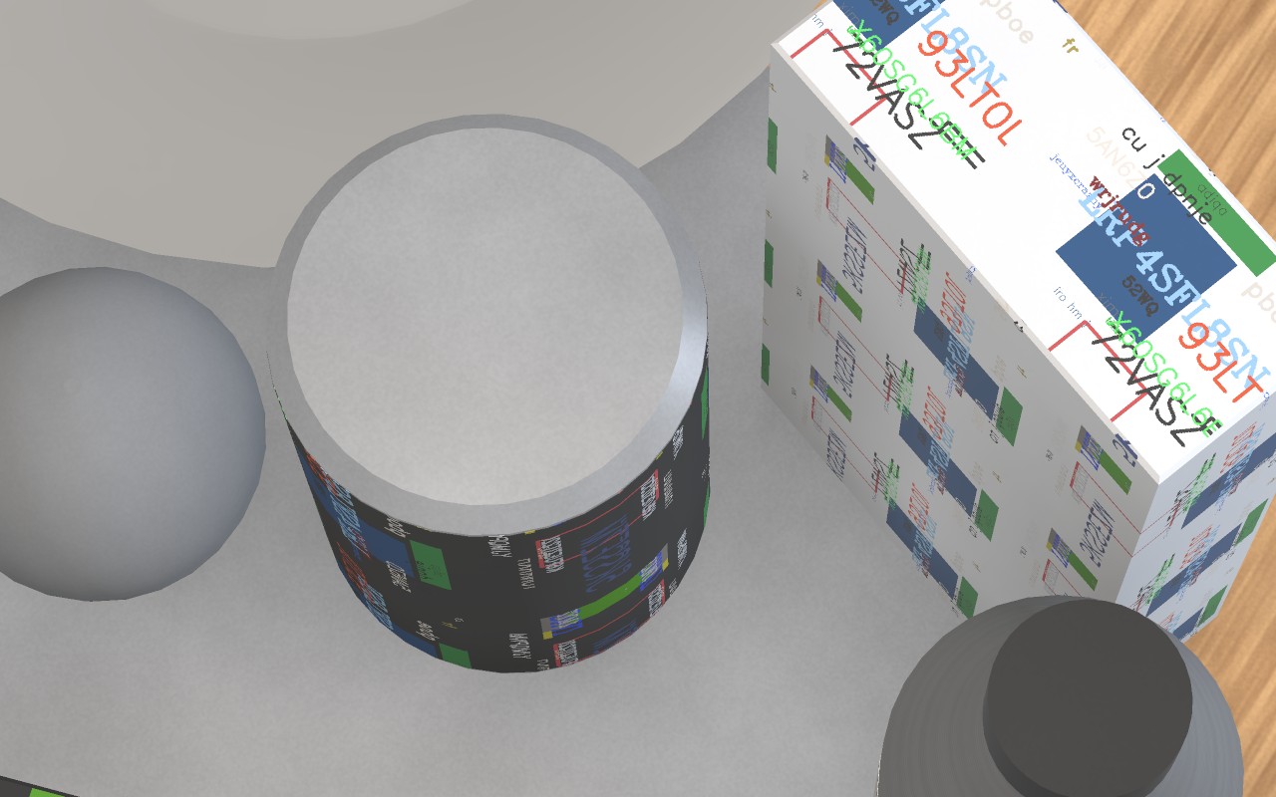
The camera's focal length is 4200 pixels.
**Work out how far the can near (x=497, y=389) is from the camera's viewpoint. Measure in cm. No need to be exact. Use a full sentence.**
The can near (x=497, y=389) appears at a camera distance of 69 centimeters.

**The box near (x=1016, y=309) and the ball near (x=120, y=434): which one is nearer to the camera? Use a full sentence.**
When the box near (x=1016, y=309) and the ball near (x=120, y=434) are compared by distance to the camera, the closer is the box.

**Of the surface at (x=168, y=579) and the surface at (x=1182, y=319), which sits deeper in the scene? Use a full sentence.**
As for the surface at (x=168, y=579) and the surface at (x=1182, y=319), the farther away is the surface at (x=168, y=579).

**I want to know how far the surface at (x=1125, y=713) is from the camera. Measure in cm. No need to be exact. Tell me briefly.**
The depth of the surface at (x=1125, y=713) is 61 centimeters.

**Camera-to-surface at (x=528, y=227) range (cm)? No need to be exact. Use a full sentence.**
The surface at (x=528, y=227) has a depth from the camera of 70 centimeters.

